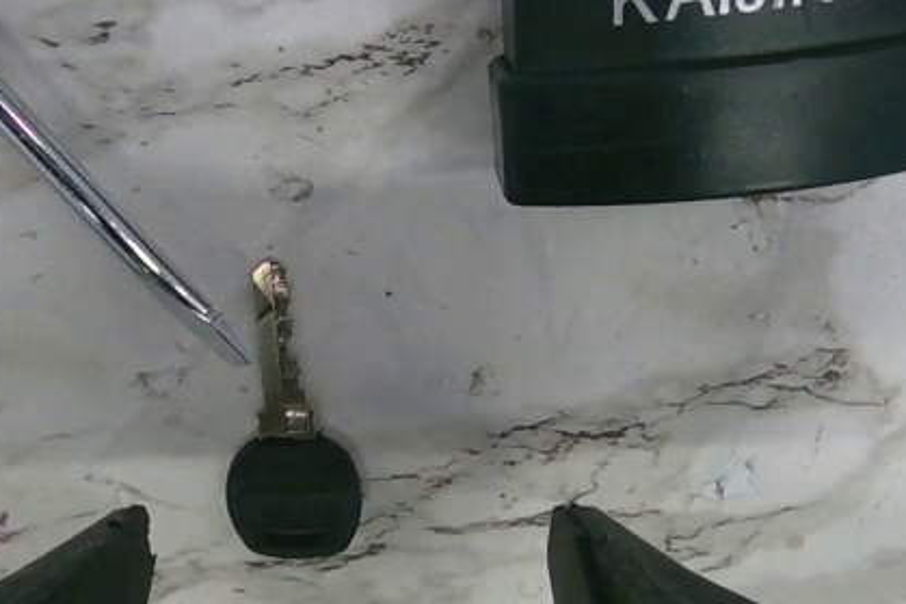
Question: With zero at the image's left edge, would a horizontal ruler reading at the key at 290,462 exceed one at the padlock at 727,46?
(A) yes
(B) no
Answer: B

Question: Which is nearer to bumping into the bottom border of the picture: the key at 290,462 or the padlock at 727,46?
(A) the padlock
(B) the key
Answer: B

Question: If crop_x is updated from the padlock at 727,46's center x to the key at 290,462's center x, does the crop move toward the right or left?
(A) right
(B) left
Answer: B

